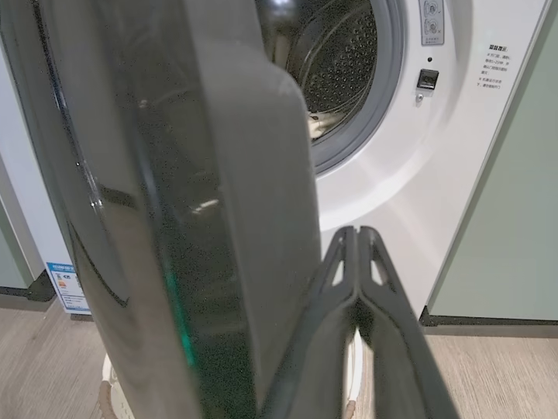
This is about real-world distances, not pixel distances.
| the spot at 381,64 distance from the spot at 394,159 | 12.4 centimetres |
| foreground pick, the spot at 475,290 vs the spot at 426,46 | the spot at 426,46 |
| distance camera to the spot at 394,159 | 46.5 centimetres |
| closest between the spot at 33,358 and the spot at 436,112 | the spot at 436,112 |
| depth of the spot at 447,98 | 40.4 centimetres |
